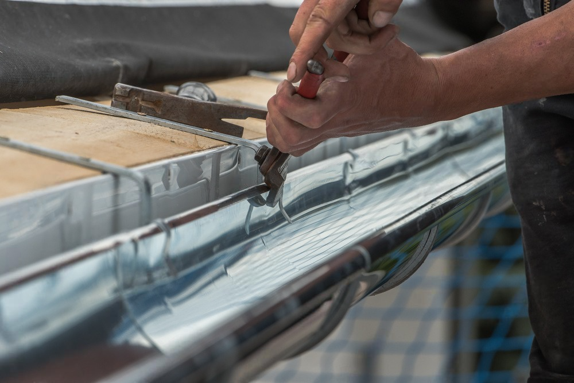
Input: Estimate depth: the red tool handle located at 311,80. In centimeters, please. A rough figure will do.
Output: 55 cm.
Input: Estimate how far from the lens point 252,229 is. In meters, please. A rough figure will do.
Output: 0.57 m.
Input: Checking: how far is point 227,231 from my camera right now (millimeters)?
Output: 549 mm.
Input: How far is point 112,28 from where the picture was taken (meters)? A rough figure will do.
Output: 0.78 m.
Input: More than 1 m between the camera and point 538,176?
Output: No.
